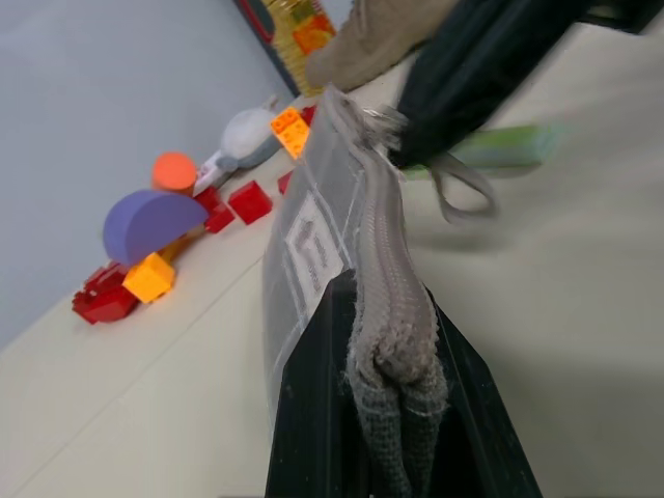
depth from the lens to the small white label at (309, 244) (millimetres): 143
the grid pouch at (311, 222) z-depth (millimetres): 148
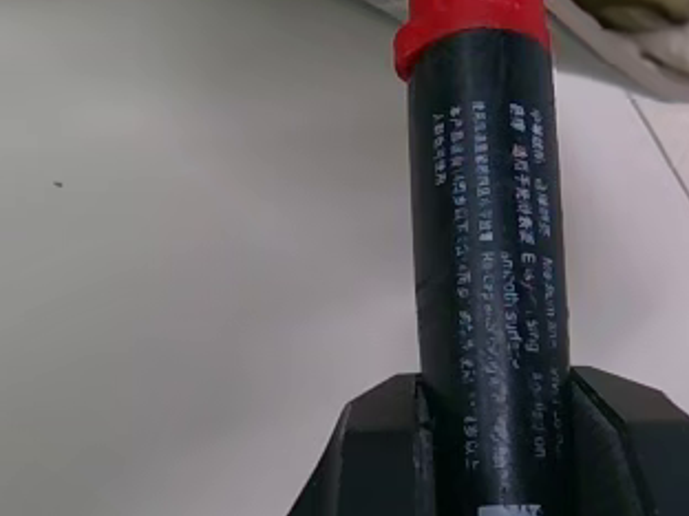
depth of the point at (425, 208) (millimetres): 98
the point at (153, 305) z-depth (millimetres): 173
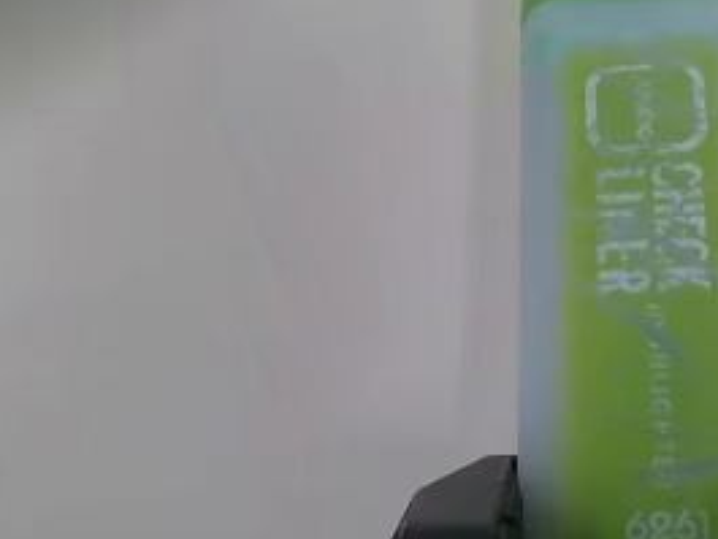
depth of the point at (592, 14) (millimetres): 106
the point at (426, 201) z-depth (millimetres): 124
